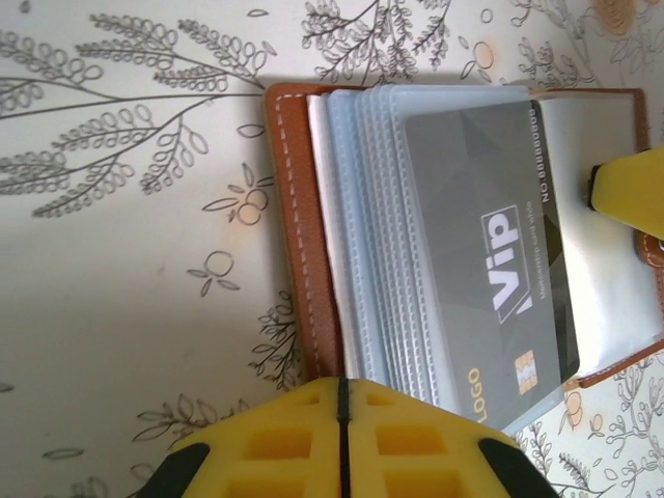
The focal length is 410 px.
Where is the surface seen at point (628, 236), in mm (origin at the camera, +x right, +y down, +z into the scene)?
(107, -5, 146)

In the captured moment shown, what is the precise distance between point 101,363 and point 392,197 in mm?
67

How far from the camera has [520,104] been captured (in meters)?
0.112

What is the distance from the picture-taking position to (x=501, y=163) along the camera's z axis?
0.353ft

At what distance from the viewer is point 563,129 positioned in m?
0.128

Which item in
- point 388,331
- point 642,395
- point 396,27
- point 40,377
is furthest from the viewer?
point 642,395

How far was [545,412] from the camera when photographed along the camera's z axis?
12.0cm

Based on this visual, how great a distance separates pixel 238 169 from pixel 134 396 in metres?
0.051

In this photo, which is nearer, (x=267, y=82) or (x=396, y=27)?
(x=267, y=82)

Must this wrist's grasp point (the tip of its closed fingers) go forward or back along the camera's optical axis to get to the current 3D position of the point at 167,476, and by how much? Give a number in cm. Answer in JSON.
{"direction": "back", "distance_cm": 3.8}

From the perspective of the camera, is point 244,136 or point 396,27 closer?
point 244,136

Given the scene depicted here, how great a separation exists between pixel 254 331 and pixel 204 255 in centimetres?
2.0

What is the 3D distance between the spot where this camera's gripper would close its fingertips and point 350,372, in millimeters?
6

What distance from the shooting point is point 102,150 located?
0.248 ft

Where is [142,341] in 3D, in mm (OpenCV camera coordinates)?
(-38, 18, 79)

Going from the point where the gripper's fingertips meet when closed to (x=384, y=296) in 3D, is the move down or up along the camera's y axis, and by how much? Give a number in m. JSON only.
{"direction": "up", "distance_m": 0.024}

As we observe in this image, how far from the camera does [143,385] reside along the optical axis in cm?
7.9

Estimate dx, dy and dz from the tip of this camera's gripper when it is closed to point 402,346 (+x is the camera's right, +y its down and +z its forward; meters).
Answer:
(0.014, -0.012, 0.001)

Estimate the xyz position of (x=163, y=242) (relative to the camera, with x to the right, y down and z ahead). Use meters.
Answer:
(-0.035, -0.001, 0.081)

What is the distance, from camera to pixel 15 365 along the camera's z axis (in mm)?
69

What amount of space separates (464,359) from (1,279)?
0.098 m

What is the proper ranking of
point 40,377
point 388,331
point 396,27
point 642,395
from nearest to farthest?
point 40,377 < point 388,331 < point 396,27 < point 642,395

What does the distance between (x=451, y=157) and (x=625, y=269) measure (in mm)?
94

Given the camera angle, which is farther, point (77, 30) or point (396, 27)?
point (396, 27)

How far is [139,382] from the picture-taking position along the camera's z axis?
0.257ft

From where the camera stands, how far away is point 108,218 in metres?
0.076

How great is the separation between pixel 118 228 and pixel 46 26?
38mm
